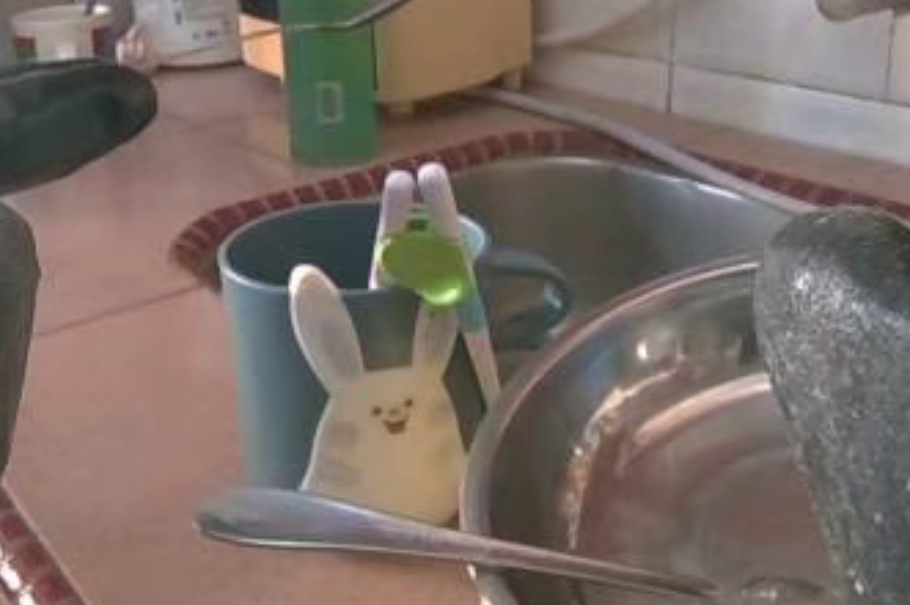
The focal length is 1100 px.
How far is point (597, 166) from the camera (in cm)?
75.3
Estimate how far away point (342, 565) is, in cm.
34.6
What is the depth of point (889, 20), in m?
0.662
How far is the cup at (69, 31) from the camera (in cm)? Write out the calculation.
Actual size ≈ 7.0 cm
Opposite edges: (15, 37), (108, 27)
Size in pixels = √((108 − 15)² + (37 − 27)²) = 94 px
Distance from the camera = focal length × actual size / size in pixels = 1100 × 7.0 / 94 = 81.9 cm
